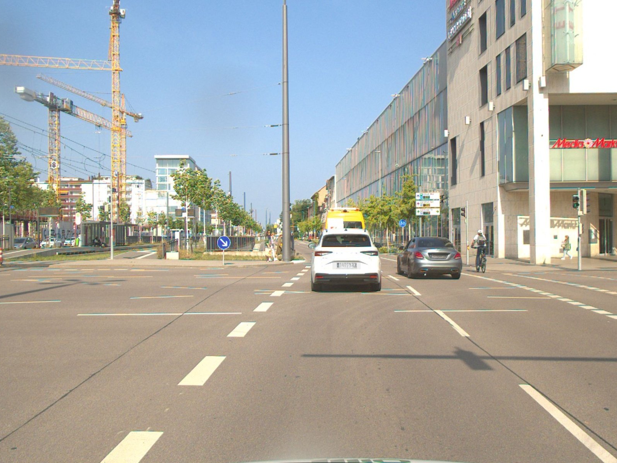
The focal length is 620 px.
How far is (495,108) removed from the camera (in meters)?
40.8

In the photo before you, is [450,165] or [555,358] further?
[450,165]

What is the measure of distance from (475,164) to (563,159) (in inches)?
319

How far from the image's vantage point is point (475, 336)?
9107mm

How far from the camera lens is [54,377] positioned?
649 centimetres

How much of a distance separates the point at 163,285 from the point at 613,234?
36.0 metres

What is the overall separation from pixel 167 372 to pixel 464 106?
4409 cm

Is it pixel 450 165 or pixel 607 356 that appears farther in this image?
pixel 450 165

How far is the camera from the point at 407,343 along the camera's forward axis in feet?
28.2

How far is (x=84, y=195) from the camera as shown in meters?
70.0

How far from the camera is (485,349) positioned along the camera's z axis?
320 inches

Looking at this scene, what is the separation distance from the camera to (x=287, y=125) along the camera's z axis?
35.5 m

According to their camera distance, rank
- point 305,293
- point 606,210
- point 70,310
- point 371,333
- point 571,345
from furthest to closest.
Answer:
1. point 606,210
2. point 305,293
3. point 70,310
4. point 371,333
5. point 571,345

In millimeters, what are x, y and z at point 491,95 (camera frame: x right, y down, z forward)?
(12332, -8710, 41541)

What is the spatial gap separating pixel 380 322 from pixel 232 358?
379cm

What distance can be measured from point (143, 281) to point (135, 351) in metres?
12.4

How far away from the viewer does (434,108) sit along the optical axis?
57053 mm

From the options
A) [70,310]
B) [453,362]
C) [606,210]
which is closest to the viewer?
[453,362]

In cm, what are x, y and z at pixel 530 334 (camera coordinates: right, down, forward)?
(339, 150, 943)

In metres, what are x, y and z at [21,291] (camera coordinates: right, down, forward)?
(-7.39, 1.48, 16.27)

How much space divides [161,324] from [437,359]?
4.96 m

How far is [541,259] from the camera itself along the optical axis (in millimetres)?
34721

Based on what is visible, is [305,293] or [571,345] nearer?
[571,345]
